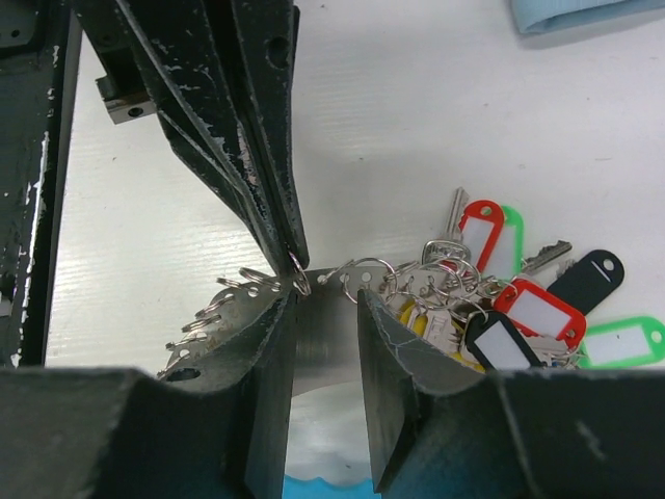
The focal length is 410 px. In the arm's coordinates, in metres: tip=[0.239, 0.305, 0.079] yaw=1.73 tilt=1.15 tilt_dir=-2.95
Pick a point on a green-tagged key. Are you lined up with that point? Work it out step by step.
Green-tagged key: at (631, 342)
Spot straight below the gripper: (332, 304)
Error right in the picture: about 0.144 m
Error up in the picture: about -0.016 m
Picture right, in the arm's axes = (cos(yaw), sin(yaw)) = (cos(1.73), sin(1.73)) = (-0.159, 0.987)
Picture up, in the arm's axes = (-sin(yaw), cos(yaw)) = (-0.987, -0.159)
Move = error right * picture right + error up * picture up = 0.144 * (-0.159, 0.987) + (-0.016) * (-0.987, -0.159) = (-0.007, 0.145) m
New position = tip + move = (0.239, 0.305) + (-0.007, 0.145) = (0.232, 0.450) m
Distance to move = sqrt((-0.007)^2 + 0.145^2) = 0.145 m
Lined up (within 0.02 m)? 0.145 >= 0.02, so no
